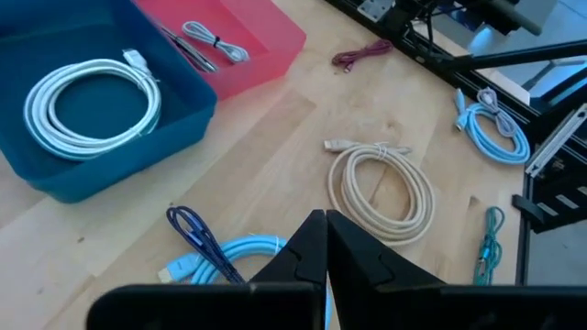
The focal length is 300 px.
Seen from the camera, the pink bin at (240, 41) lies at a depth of 48.5 centimetres.
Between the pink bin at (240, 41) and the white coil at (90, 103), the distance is 24.4 centimetres.
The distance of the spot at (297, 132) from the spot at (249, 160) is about 9.0 centimetres.
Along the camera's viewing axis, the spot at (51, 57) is 36.1 centimetres out.
